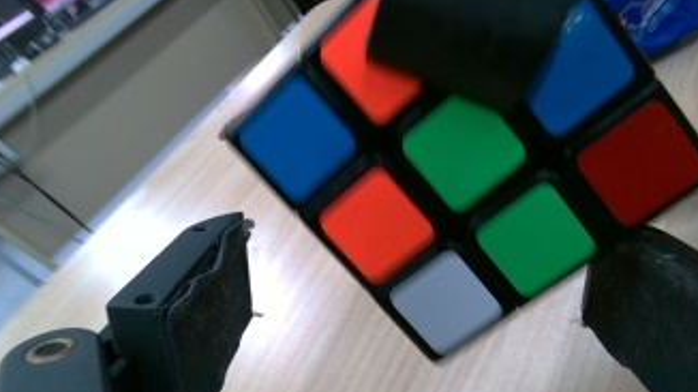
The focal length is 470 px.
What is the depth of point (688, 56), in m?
0.226
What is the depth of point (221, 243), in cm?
8.8
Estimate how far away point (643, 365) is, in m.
0.080
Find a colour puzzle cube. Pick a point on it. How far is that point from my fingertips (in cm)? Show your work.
Where the fingertips would meet: pixel (411, 243), depth ~ 11.2 cm
Colour puzzle cube: pixel (463, 198), depth ~ 7.6 cm
Ahead = object depth - fingertip depth = 7.6 - 11.2 = -3.6 cm
Right of the fingertips ~ 0.5 cm
Down from the fingertips ~ -0.8 cm
Straight-line distance = sqrt(ahead**2 + right**2 + down**2) = sqrt((-3.6)**2 + 0.5**2 + (-0.8)**2) = 3.7 cm
